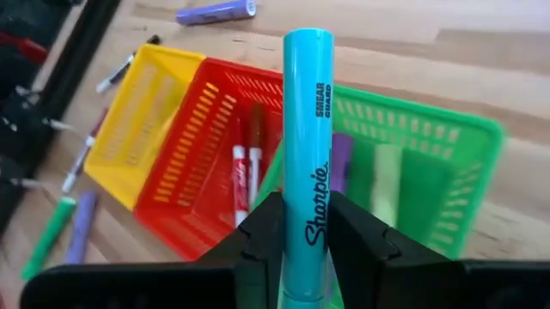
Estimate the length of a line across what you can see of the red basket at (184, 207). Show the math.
Physical span ≈ 15.1 cm
Edges: (171, 246), (256, 68)
Span in pixels = √((256 - 171)² + (246 - 68)²) = 197 px
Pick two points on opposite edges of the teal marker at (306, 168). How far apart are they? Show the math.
Physical span ≈ 1.5 cm
Edges: (284, 168), (330, 169)
Span in pixels = √((330 - 284)² + (169 - 168)²) = 46 px
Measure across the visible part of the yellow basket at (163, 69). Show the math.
Physical span ≈ 15.2 cm
Edges: (106, 189), (173, 49)
Span in pixels = √((173 - 106)² + (189 - 49)²) = 155 px
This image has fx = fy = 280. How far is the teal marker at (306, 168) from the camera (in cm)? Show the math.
Distance from the camera = focal length · physical span / span in pixels = 280 · 1.5 / 46 = 9.1 cm
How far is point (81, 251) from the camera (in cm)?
34.2
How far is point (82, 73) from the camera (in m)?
0.48
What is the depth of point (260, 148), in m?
0.25
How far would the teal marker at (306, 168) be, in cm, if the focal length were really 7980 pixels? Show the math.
Distance from the camera = focal length · physical span / span in pixels = 7980 · 1.5 / 46 = 260.2 cm
